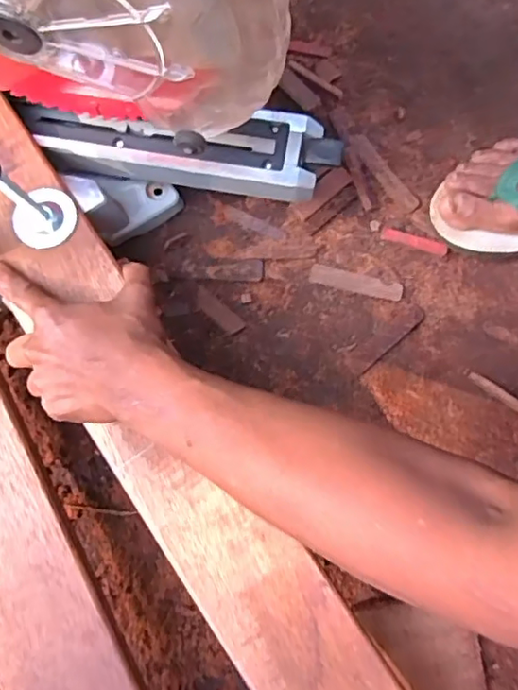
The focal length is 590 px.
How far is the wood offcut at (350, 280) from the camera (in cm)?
57.2
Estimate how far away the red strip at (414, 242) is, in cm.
57.7
